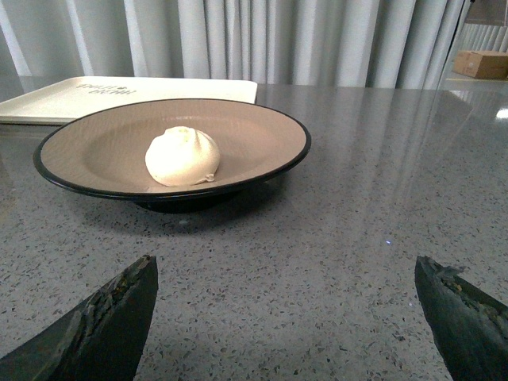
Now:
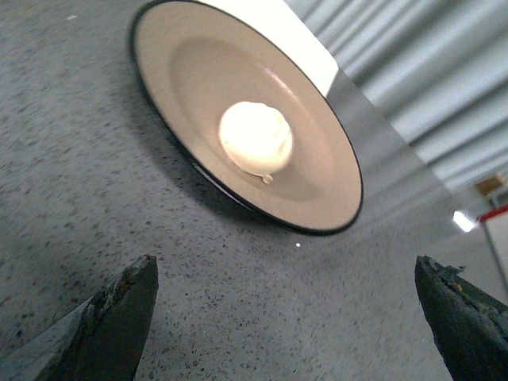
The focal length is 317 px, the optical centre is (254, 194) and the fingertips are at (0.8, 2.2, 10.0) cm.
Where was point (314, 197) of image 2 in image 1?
[262, 161]
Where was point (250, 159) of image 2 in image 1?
[183, 172]
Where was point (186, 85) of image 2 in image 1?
[110, 166]
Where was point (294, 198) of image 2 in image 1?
[245, 171]
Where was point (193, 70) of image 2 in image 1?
[113, 155]
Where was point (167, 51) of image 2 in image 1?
[77, 154]
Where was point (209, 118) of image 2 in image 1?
[142, 174]
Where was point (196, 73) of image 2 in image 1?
[117, 155]
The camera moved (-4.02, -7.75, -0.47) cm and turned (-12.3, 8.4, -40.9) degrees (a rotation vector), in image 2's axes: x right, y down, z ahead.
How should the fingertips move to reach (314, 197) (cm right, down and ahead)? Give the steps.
Match in image 1: (262, 161)
Lens distortion: small
Without the rotation = (262, 161) rotated by (12.3, -8.4, 40.9) degrees = (263, 93)
Parallax in y = 93 - 197 = -104 px
Pixels from centre = 93 - 194 = -101 px
Depth = (focal length * move down - pixels from centre * move ahead) / parallax = (317 * (-7.75) - (-101) * (-0.47)) / (-104) = (-2456.75 - 47.47) / (-104) = -2504.22 / (-104) = 24.1 cm
Right of the camera = (x - centre x) * depth / focal length = (314 - 254) * 24.1 / 317 = 4.6 cm
Down from the camera = (y - centre y) * depth / focal length = (197 - 194) * 24.1 / 317 = 0.2 cm
From the fingertips = (right, down, depth) - fingertips = (4.6, 0.2, 24.1) - (0.8, 2.2, 10.0) = (3.8, -2.0, 14.1) cm
Between the fingers? no
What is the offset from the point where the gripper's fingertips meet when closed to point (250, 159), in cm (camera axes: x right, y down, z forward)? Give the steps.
Match in image 1: (183, 172)
Lens distortion: small
Without the rotation = (183, 172) rotated by (12.3, -8.4, 40.9) degrees = (191, 42)
Parallax in y = 42 - 159 = -117 px
Pixels from centre = 42 - 194 = -152 px
Depth = (focal length * move down - pixels from centre * move ahead) / parallax = (317 * (-7.75) - (-152) * (-0.47)) / (-117) = (-2456.75 - 71.44) / (-117) = -2528.19 / (-117) = 21.6 cm
Right of the camera = (x - centre x) * depth / focal length = (250 - 254) * 21.6 / 317 = -0.3 cm
Down from the camera = (y - centre y) * depth / focal length = (159 - 194) * 21.6 / 317 = -2.4 cm
From the fingertips = (right, down, depth) - fingertips = (-0.3, -2.4, 21.6) - (0.8, 2.2, 10.0) = (-1.1, -4.6, 11.6) cm
Between the fingers? no
